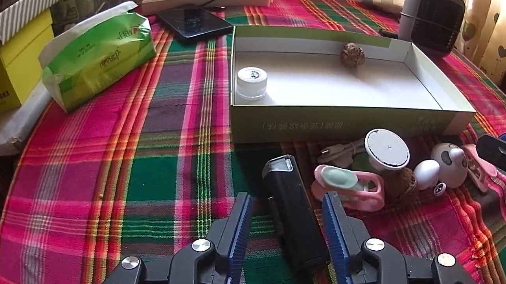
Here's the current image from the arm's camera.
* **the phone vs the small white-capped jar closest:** the small white-capped jar
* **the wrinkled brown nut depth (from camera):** 25.9 centimeters
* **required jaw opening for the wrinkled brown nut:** 2.9 centimeters
